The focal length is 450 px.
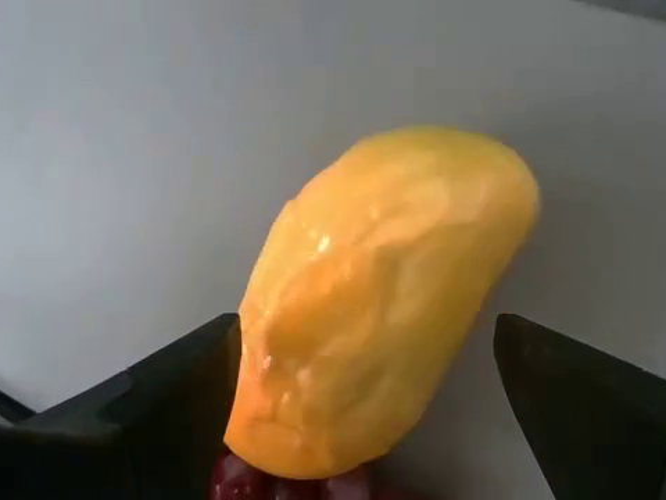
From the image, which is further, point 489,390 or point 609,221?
point 489,390

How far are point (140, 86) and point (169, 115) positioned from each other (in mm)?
18

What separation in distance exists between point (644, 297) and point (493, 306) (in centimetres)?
3.9

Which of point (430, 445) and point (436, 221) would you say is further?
point (430, 445)

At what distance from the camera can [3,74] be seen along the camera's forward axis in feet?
0.654

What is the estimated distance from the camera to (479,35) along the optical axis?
0.124 m

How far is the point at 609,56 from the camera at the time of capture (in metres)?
0.114

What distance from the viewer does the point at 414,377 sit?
10.7 cm

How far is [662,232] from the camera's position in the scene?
117mm

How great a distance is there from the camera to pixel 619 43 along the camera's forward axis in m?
0.112

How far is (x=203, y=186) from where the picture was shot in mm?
169

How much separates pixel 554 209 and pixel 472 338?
46 mm

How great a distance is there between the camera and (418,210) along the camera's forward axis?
97mm

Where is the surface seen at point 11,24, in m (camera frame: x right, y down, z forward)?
(-0.139, -0.097, 0.191)

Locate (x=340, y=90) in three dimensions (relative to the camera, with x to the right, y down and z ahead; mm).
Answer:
(2, -50, 142)

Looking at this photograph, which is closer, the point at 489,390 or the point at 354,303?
the point at 354,303

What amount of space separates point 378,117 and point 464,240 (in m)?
0.059
